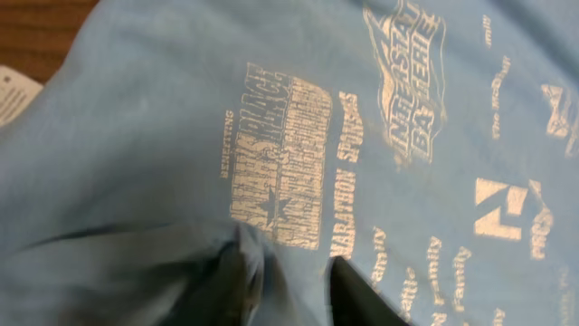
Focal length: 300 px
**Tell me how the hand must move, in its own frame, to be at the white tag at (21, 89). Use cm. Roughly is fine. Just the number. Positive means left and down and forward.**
11, -5, 5

